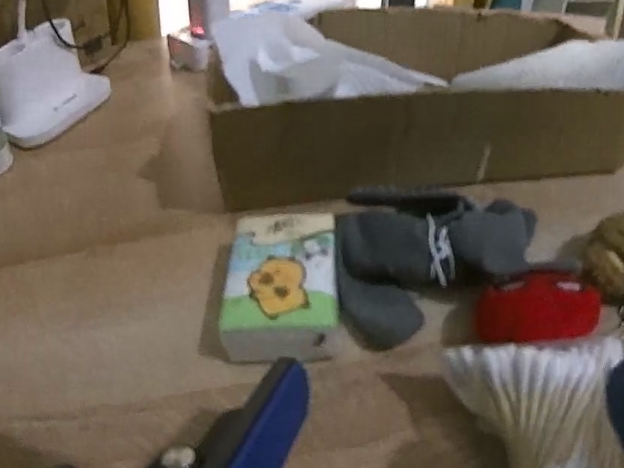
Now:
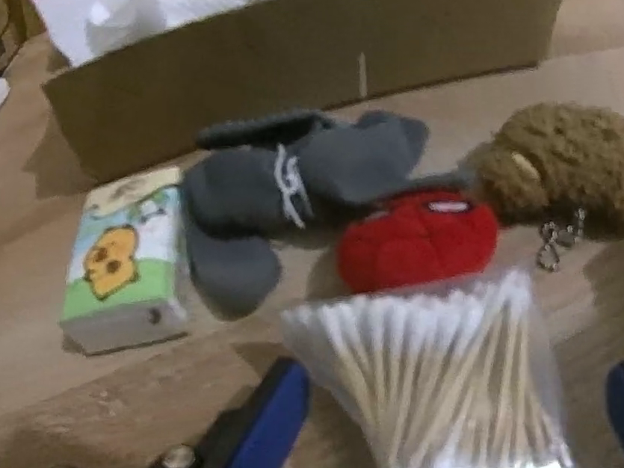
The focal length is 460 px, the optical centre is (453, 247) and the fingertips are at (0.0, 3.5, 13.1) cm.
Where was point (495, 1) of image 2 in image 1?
[597, 119]
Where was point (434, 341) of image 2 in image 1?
[564, 382]
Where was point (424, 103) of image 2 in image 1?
[525, 192]
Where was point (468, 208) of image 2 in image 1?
[581, 289]
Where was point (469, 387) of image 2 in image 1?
[584, 417]
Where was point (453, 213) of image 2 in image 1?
[572, 291]
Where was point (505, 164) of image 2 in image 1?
[602, 258]
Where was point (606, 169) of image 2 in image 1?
out of view
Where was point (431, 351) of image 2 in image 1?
[562, 390]
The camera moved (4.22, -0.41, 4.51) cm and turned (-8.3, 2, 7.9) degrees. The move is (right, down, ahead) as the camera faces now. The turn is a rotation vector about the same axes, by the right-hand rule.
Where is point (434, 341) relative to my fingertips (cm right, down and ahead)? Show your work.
Same point in image 1: (564, 382)
Lens distortion: small
Corrected for the turn = (564, 382) rotated by (8.3, -2, -7.9) degrees = (557, 297)
Shift in x = 557 - 434 = 123 px
Pixels from centre = 557 - 453 = 104 px
Depth = (focal length * move right - pixels from centre * move ahead) / shift = (460 * 4.22 - 104 * 4.51) / 123 = (1941.2 - 469.04) / 123 = 1472.16 / 123 = 12.0 cm
Right of the camera = (x - centre x) * depth / focal length = (434 - 453) * 12.0 / 460 = -0.5 cm
Down from the camera = (y - centre y) * depth / focal length = (341 - 247) * 12.0 / 460 = 2.5 cm
From the fingertips = (right, down, depth) - fingertips = (-0.5, 2.5, 12.0) - (0.0, 3.5, 13.1) = (-0.5, -1.0, -1.1) cm
Between the fingers? maybe
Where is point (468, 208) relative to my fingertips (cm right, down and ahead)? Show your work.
Same point in image 1: (581, 289)
Lens distortion: small
Corrected for the turn = (581, 289) rotated by (8.3, -2, -7.9) degrees = (564, 206)
Shift in x = 564 - 468 = 96 px
Pixels from centre = 564 - 453 = 111 px
Depth = (focal length * move right - pixels from centre * move ahead) / shift = (460 * 4.22 - 111 * 4.51) / 96 = (1941.2 - 500.61) / 96 = 1440.59 / 96 = 15.0 cm
Right of the camera = (x - centre x) * depth / focal length = (468 - 453) * 15.0 / 460 = 0.5 cm
Down from the camera = (y - centre y) * depth / focal length = (208 - 247) * 15.0 / 460 = -1.3 cm
From the fingertips = (right, down, depth) - fingertips = (0.5, -1.3, 15.0) - (0.0, 3.5, 13.1) = (0.5, -4.8, 1.9) cm
Between the fingers? no
